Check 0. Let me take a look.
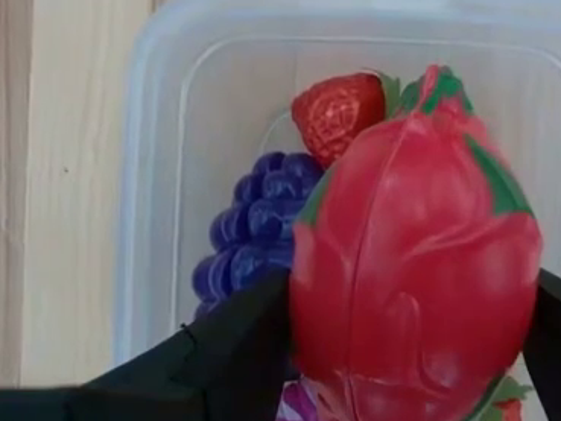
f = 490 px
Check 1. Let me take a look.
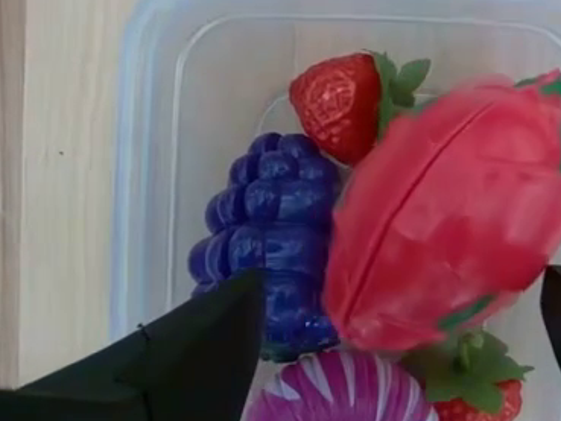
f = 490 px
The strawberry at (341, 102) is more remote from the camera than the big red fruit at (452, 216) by 3.9 centimetres.
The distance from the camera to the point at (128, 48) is 17.4 centimetres.
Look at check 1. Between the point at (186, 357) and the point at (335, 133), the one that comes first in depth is the point at (186, 357).
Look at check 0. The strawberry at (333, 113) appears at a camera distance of 13.5 centimetres.
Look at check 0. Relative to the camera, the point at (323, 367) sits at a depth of 8.3 centimetres.
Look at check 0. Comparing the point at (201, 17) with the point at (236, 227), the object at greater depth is the point at (201, 17).
